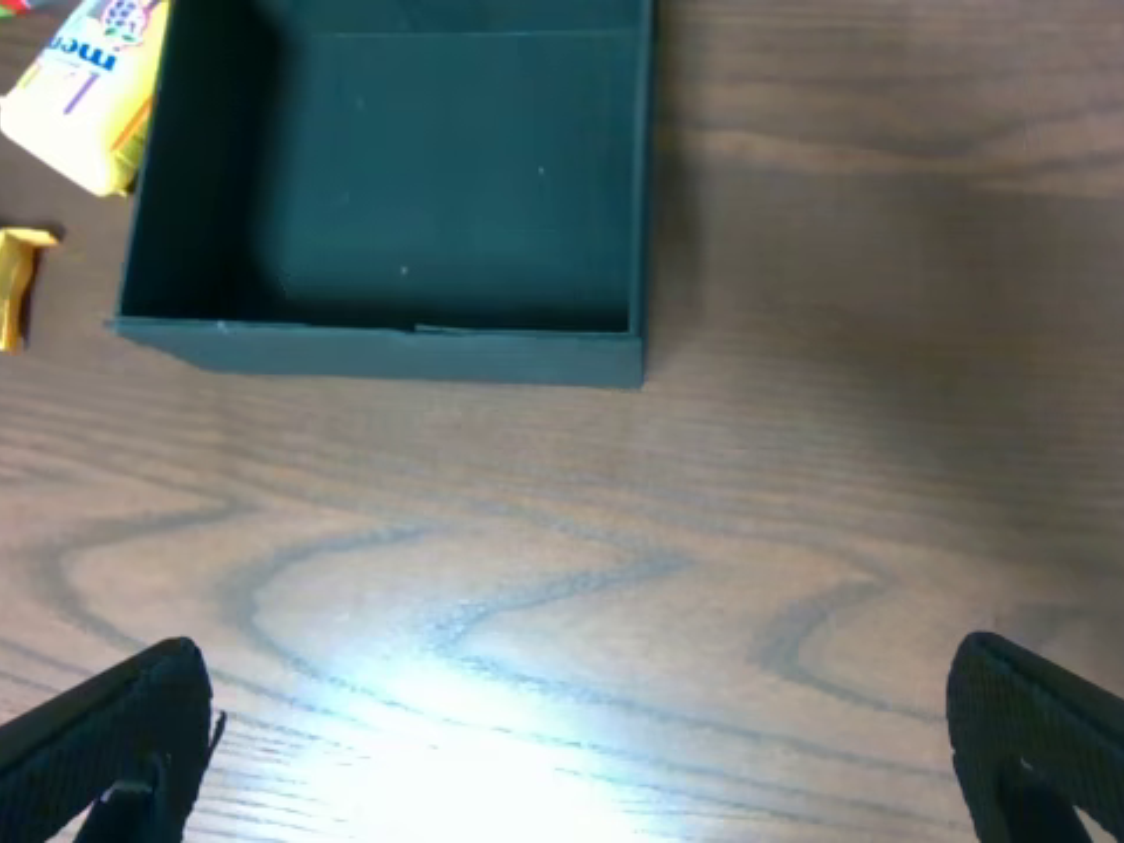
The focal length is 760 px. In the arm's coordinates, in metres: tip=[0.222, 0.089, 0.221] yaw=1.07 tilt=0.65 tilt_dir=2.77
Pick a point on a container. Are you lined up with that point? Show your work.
Container: at (389, 230)
Where the gripper would land if lowered straight down: (620, 615)
Error right in the image ≈ -0.110 m
Error up in the image ≈ 0.177 m
Image right, in the arm's axes = (cos(yaw), sin(yaw)) = (cos(1.07), sin(1.07)) = (0.480, 0.877)
Image up, in the arm's axes = (-sin(yaw), cos(yaw)) = (-0.877, 0.480)
Move = error right * image right + error up * image up = -0.110 * (0.480, 0.877) + 0.177 * (-0.877, 0.480) = (-0.208, -0.012) m
New position = tip + move = (0.222, 0.089) + (-0.208, -0.012) = (0.014, 0.077) m
Length of the move = sqrt((-0.208)^2 + (-0.012)^2) = 0.208 m
Lined up (within 0.02 m)? 0.208 >= 0.02, so no
